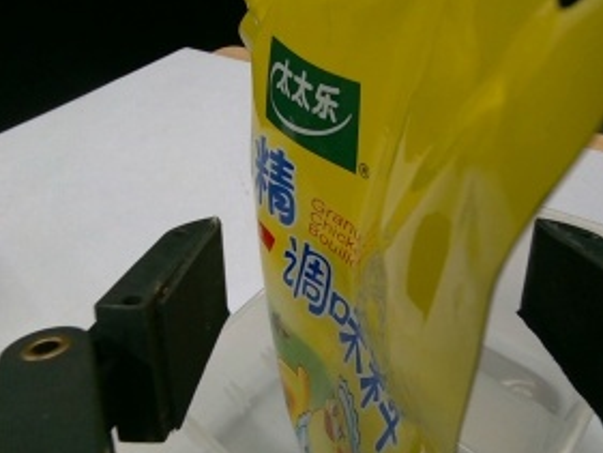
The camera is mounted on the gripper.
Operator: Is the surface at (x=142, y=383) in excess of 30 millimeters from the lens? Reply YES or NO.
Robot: YES
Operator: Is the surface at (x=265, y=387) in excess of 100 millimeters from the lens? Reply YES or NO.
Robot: YES
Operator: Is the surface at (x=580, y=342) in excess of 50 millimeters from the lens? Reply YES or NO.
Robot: YES
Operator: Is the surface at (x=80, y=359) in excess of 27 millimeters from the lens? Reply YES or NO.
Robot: YES
